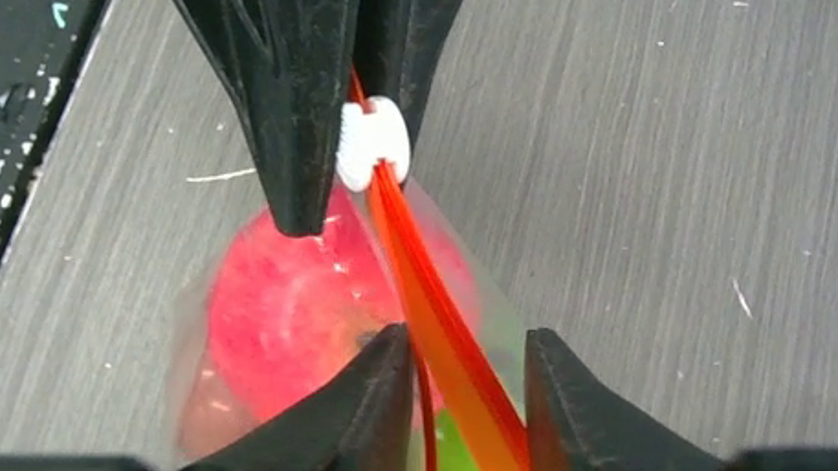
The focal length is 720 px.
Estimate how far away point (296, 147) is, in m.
0.128
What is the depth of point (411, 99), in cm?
13.0
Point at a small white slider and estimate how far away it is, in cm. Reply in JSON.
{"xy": [374, 136], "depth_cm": 12.4}
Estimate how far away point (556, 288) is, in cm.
39.2
